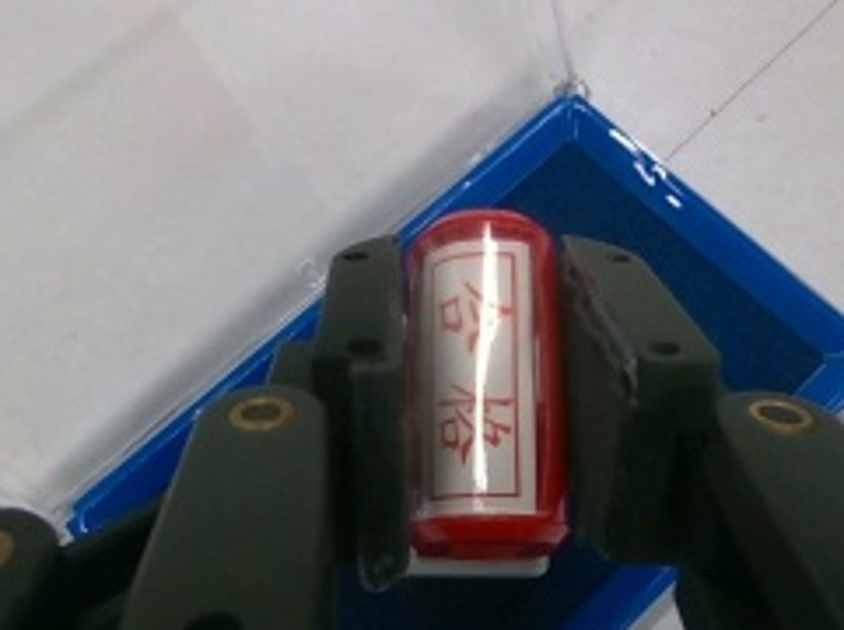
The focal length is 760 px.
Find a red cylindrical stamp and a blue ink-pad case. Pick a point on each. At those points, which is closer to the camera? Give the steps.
Red cylindrical stamp: pixel (481, 393), depth ≈ 9.9 cm
Blue ink-pad case: pixel (807, 330), depth ≈ 14.1 cm
Depths: 9.9 < 14.1
Closer to the camera: red cylindrical stamp
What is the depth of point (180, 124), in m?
0.181
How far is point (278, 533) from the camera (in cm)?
6.3
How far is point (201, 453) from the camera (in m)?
0.073
